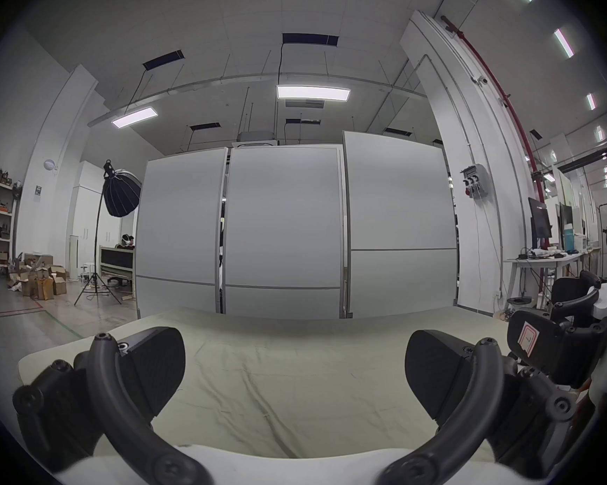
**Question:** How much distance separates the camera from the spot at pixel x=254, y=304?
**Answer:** 60.2 in

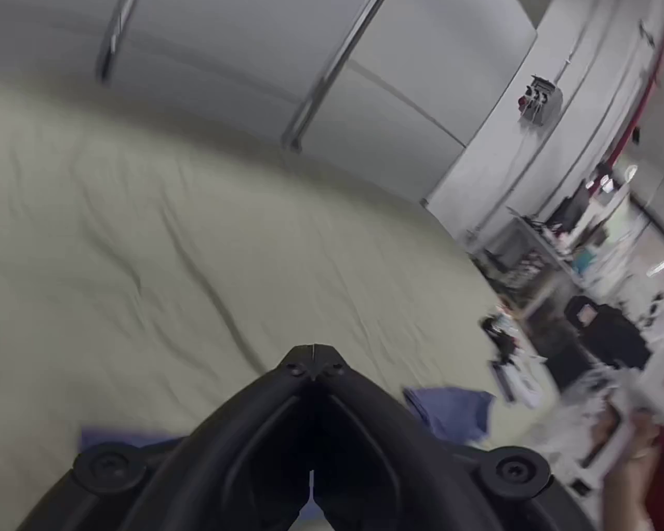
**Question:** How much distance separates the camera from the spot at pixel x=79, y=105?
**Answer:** 19.1 in

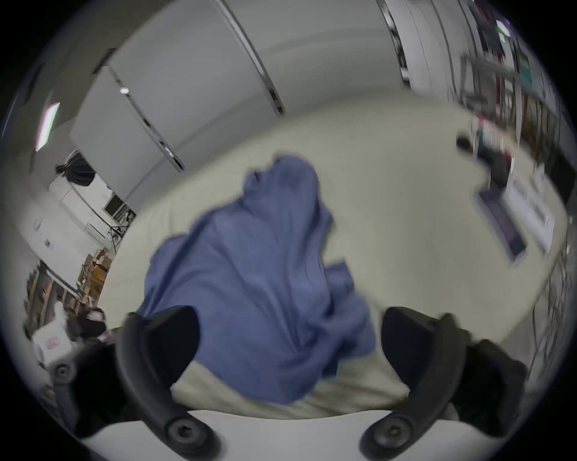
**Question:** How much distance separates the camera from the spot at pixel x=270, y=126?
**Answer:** 29.3 in

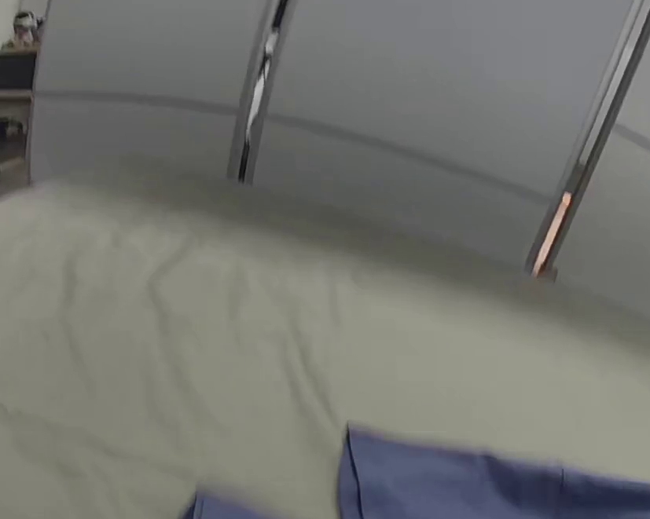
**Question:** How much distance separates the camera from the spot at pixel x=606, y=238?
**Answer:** 50.0 in

